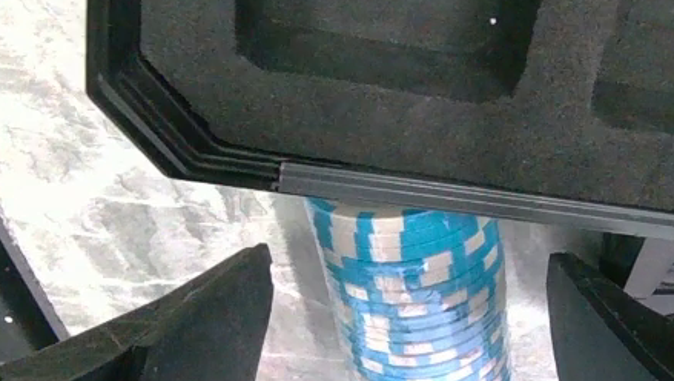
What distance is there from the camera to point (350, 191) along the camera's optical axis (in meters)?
0.100

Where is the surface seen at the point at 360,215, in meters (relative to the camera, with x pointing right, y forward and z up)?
(0.005, 0.128, -0.005)

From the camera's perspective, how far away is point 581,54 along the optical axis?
3.50 inches

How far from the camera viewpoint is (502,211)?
0.102 meters

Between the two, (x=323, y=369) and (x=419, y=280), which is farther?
(x=323, y=369)

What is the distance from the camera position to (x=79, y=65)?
0.148 meters

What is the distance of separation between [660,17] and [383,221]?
0.062 m

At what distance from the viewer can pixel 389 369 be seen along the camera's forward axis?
0.149 meters

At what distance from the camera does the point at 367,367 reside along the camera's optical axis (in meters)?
0.154

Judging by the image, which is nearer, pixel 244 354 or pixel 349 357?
pixel 244 354

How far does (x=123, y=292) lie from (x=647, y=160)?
13.3cm

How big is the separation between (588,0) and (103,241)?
0.422ft

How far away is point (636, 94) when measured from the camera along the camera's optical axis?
0.109 meters

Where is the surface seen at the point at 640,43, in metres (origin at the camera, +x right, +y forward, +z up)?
(0.053, 0.109, 0.025)

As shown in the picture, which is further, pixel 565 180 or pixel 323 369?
pixel 323 369

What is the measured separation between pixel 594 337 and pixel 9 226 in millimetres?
135

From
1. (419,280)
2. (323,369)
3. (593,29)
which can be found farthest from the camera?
(323,369)

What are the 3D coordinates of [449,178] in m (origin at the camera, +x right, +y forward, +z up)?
(0.017, 0.100, 0.002)

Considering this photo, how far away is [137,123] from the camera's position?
0.313 ft

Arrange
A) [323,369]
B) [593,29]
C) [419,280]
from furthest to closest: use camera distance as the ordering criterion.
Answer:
[323,369], [419,280], [593,29]

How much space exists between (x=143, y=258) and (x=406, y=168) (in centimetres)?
9.5

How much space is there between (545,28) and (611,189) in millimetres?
29

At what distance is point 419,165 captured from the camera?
9.9cm
